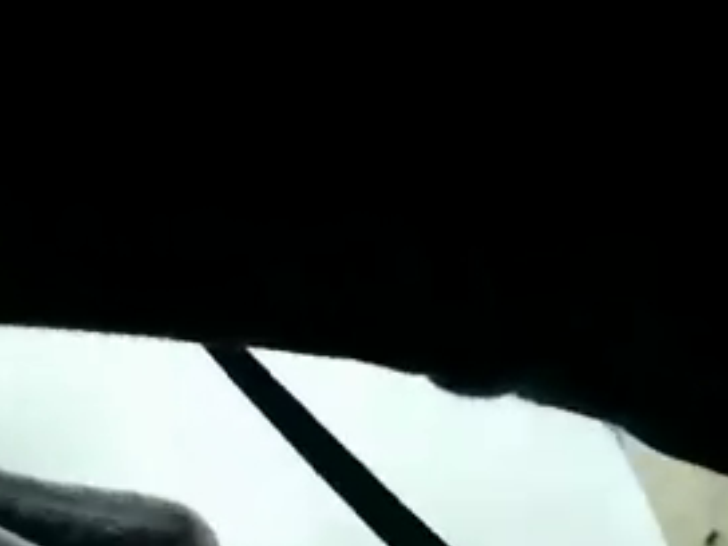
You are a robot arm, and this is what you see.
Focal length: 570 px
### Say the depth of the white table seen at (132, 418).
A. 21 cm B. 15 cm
A

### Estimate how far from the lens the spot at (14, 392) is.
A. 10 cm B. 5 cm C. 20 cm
C

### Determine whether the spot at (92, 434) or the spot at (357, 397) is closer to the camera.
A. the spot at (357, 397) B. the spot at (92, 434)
B

